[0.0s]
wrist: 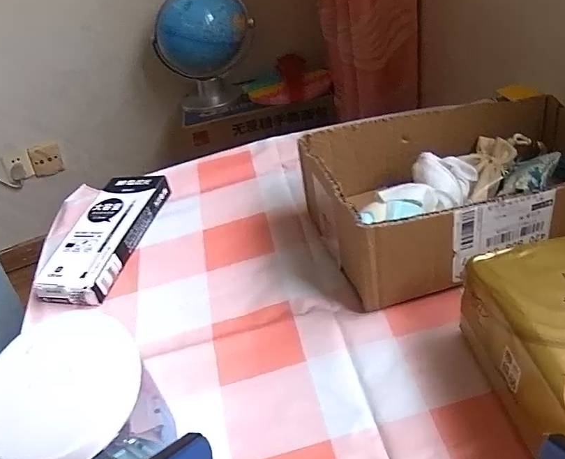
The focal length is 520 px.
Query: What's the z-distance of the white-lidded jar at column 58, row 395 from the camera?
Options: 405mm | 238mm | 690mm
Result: 238mm
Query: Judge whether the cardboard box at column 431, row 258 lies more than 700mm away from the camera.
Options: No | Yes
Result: No
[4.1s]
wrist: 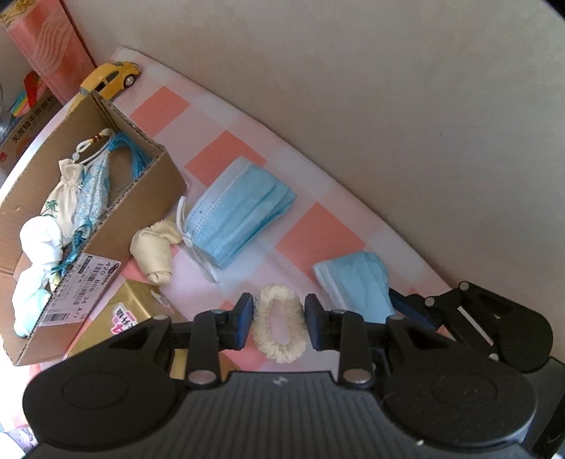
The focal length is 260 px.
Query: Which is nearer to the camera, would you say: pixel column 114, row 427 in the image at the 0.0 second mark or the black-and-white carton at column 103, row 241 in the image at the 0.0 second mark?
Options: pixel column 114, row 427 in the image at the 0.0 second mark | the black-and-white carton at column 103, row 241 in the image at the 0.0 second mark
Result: pixel column 114, row 427 in the image at the 0.0 second mark
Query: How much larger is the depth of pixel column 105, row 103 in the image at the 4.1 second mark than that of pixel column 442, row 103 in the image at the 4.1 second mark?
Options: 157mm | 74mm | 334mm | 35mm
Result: 74mm
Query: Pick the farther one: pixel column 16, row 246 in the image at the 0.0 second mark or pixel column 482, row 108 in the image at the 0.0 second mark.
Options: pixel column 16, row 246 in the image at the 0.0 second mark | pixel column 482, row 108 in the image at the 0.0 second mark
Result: pixel column 16, row 246 in the image at the 0.0 second mark
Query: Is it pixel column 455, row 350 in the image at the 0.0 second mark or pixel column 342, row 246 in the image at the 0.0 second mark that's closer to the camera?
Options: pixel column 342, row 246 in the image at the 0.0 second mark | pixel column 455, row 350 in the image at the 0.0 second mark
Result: pixel column 455, row 350 in the image at the 0.0 second mark
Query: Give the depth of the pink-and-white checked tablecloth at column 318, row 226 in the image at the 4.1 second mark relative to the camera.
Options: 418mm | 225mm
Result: 225mm
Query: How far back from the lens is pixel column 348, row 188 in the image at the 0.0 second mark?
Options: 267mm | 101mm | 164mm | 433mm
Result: 433mm
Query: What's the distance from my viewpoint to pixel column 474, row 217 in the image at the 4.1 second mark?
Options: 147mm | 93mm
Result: 147mm
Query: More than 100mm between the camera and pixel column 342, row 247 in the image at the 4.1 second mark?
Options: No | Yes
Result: Yes
